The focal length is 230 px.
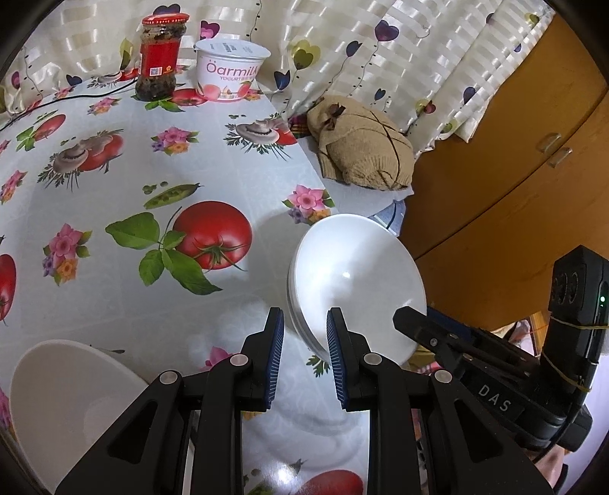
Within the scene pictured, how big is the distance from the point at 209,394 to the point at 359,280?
0.15 m

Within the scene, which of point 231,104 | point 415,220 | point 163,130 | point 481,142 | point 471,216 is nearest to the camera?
point 163,130

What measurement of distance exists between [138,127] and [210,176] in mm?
135

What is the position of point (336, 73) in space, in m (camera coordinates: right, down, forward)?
(0.076, -0.408, 0.404)

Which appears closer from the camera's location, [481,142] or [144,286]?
[144,286]

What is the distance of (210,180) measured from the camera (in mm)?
208

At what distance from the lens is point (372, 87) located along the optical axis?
0.53 m

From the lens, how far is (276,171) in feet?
0.81

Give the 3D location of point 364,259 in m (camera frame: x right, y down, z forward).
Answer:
(0.049, 0.003, 0.184)

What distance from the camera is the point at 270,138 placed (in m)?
0.27

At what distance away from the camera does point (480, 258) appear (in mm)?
640

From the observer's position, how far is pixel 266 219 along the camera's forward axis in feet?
0.69

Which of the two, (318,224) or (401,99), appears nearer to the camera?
(318,224)

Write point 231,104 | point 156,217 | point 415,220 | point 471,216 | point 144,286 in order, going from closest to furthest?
1. point 144,286
2. point 156,217
3. point 231,104
4. point 471,216
5. point 415,220

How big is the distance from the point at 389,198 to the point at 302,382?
548 millimetres

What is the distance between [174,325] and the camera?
141 millimetres

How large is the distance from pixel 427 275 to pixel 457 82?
72.3cm

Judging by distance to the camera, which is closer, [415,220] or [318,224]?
[318,224]

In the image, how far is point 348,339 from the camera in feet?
0.30

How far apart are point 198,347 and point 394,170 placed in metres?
0.50

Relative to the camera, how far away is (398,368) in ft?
0.23

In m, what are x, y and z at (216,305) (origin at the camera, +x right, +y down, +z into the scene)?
(-0.064, 0.036, 0.161)

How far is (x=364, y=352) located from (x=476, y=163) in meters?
0.80
